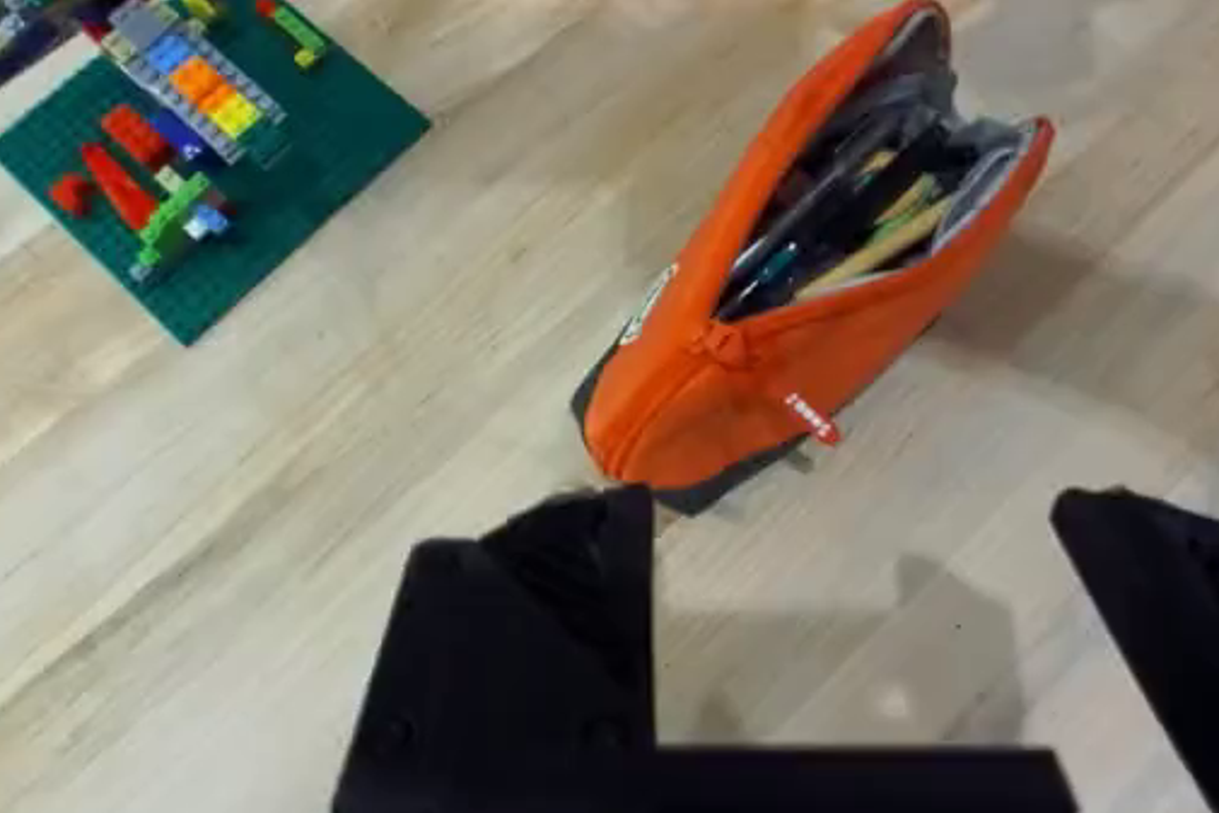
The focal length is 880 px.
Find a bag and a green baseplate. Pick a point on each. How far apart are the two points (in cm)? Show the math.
Bag: at (735, 367), depth ≈ 31.0 cm
Green baseplate: at (353, 126), depth ≈ 43.9 cm
Offset in the image plane ≈ 22.2 cm
Depth offset = 43.9 − 31.0 = 12.9 cm
Straight-line distance = √(offset in the image plane² + depth offset²) = √(22.2² + 12.9²) = 25.7 cm
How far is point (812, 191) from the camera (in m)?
0.374
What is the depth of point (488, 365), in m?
0.406
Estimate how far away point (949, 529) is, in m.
0.379
